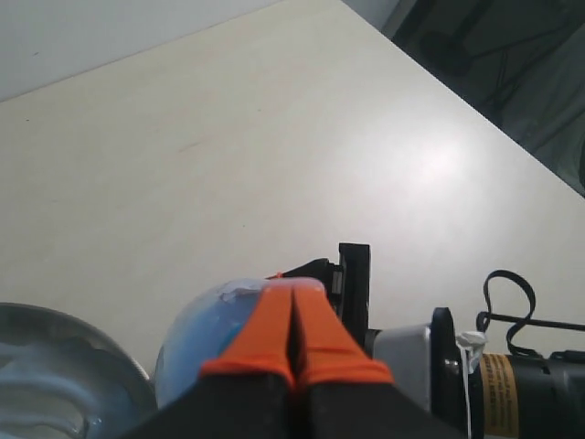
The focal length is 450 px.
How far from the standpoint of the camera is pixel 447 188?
61.0 centimetres

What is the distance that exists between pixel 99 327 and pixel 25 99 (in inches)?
9.74

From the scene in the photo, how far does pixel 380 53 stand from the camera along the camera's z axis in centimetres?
74.5

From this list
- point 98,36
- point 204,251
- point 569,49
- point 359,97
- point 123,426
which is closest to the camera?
point 123,426

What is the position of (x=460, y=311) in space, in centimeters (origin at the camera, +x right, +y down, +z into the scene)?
(18.7, 12.4, 49.9)

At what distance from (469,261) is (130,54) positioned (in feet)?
1.562

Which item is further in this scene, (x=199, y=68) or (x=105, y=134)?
(x=199, y=68)

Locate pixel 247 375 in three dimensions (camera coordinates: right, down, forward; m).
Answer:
(-0.007, 0.029, 0.075)

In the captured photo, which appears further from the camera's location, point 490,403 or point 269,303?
point 490,403

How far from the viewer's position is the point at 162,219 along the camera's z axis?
42.9cm

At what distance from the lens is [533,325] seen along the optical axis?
1.723ft

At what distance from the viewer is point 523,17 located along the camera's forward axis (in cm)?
145.3

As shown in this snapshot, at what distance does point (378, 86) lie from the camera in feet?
2.259

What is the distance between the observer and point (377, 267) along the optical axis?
0.490 meters

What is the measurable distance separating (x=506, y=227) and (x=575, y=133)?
0.933 meters

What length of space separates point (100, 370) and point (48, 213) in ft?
0.476

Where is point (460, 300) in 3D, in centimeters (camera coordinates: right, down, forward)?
(19.0, 11.4, 50.9)

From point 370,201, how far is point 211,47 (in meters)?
0.292

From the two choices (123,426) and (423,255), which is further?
(423,255)

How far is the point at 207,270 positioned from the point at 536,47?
143.1cm

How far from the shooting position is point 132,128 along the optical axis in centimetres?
47.7

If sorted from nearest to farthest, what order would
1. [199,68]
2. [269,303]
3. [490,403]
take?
[269,303] → [490,403] → [199,68]

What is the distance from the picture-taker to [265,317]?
0.315ft
